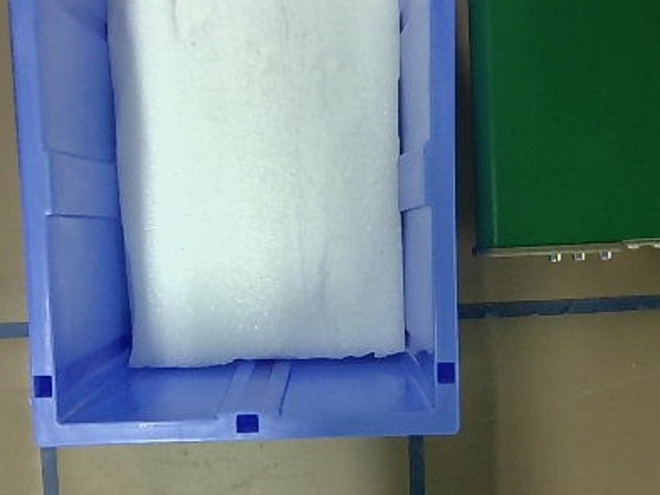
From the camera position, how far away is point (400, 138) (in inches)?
18.50

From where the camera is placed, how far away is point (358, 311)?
1.554 ft

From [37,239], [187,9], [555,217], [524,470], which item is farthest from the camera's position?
[524,470]

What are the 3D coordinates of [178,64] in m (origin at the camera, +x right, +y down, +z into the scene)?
(-0.089, -0.108, 0.467)

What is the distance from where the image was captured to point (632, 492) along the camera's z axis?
51.5cm

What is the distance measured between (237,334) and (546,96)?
22.5 cm

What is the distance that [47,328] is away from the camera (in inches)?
14.44

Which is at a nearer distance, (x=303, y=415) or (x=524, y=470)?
(x=303, y=415)

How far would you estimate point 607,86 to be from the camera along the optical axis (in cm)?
43.2

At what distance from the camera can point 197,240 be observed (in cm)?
46.9

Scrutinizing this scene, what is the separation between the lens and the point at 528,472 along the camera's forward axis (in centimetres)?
51.3

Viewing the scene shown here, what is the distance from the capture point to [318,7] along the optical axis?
0.468m

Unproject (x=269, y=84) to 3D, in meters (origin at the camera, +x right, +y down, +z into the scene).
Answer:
(-0.036, -0.097, 0.468)

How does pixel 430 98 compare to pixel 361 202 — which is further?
pixel 361 202

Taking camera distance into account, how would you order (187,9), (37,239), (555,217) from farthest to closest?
(187,9) > (555,217) > (37,239)

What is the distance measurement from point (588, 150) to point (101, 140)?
27.4cm

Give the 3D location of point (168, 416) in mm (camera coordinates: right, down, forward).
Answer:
(-78, 82, 376)

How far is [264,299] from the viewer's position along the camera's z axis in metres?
0.471

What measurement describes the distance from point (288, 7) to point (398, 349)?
0.708 ft

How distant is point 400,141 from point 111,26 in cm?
18.4

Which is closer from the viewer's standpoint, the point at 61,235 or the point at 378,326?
the point at 61,235

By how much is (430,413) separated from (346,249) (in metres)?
0.136

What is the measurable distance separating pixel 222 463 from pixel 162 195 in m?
0.181
